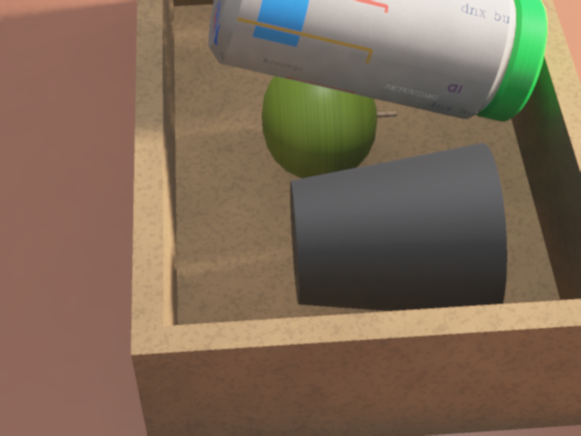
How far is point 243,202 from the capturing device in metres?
0.59

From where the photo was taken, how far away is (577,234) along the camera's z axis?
512 mm

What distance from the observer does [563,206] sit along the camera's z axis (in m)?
0.53

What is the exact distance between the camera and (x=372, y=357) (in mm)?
457

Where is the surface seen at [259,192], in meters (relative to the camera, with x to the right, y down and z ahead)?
(-0.016, -0.013, 0.593)

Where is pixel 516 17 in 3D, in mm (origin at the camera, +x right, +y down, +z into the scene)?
(100, -88, 525)

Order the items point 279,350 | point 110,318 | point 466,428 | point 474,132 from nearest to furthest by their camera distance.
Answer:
point 279,350, point 466,428, point 110,318, point 474,132

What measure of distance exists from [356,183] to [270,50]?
0.224 ft

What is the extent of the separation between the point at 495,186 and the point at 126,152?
0.692 ft

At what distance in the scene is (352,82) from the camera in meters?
0.52

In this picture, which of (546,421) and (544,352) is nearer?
(544,352)

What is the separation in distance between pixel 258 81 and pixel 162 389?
0.759 ft

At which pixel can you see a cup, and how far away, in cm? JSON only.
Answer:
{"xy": [402, 233], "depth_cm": 49.0}

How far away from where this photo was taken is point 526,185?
0.59 m

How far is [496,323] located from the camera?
0.45 meters

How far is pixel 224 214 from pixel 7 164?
0.12m

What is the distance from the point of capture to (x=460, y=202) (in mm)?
490

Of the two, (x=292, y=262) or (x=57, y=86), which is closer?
(x=292, y=262)
